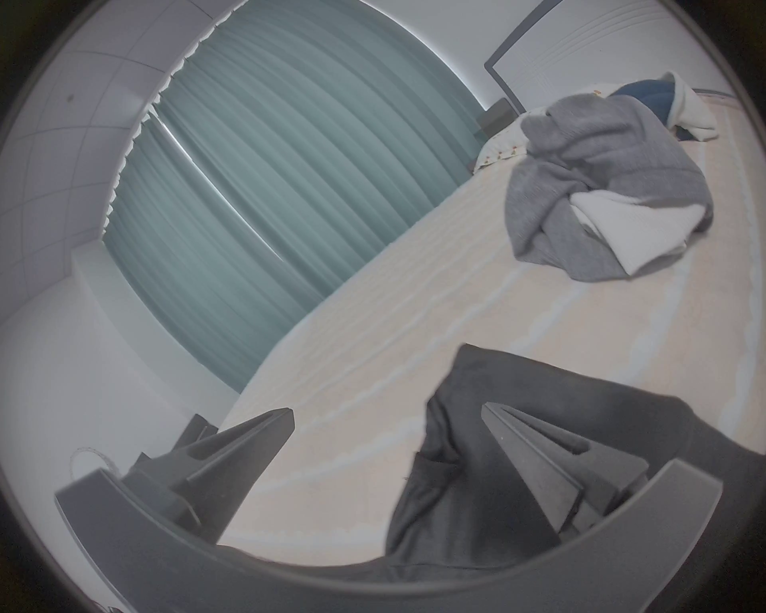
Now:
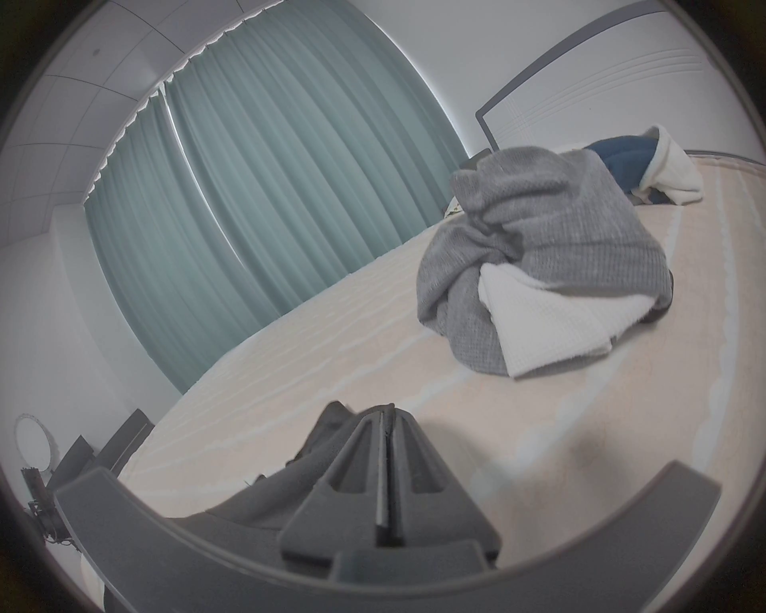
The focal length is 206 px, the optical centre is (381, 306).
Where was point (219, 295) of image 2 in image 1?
[260, 290]
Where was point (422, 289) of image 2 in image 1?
[516, 225]
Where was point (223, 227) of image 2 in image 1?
[251, 224]
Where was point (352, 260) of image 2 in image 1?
[386, 231]
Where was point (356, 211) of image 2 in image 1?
[382, 182]
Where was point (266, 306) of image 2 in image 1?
[308, 291]
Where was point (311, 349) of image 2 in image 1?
[391, 310]
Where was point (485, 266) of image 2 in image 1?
[575, 195]
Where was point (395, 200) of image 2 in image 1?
[420, 164]
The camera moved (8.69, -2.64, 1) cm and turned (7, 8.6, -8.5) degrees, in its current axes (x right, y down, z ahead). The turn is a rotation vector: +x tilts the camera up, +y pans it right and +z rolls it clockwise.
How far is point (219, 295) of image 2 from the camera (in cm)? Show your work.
In image 1: (260, 290)
Lens distortion: too large to triangulate
Depth by eye ≈ 130.4 cm
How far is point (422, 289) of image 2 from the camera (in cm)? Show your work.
In image 1: (516, 225)
Lens distortion: too large to triangulate
Depth by eye ≈ 21.8 cm
